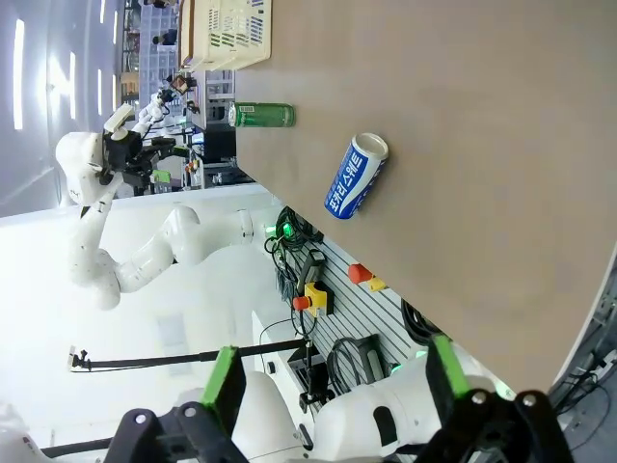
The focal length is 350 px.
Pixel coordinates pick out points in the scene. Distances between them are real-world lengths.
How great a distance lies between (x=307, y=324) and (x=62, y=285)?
1775 mm

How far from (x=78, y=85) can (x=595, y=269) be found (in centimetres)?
651.0

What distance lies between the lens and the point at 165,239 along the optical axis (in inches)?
39.52

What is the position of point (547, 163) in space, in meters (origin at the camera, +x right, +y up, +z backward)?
(0.211, 0.065, -0.247)

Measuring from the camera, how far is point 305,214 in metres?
0.747

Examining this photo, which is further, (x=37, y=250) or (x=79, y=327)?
(x=79, y=327)

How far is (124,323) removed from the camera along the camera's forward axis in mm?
2150

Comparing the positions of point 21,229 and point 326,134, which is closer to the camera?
point 326,134

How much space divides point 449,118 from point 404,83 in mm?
92

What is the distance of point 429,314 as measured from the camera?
0.420 meters

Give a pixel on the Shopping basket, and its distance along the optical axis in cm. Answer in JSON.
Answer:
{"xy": [227, 33], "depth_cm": 73.1}

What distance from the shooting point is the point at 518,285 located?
293 millimetres

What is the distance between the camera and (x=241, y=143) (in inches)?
46.24

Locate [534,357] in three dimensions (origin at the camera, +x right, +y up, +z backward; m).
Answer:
(0.225, -0.117, -0.276)

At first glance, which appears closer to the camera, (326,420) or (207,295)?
(326,420)

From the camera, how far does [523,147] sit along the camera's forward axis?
0.268m

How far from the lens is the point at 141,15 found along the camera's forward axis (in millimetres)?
6021

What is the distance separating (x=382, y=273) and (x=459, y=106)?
271mm
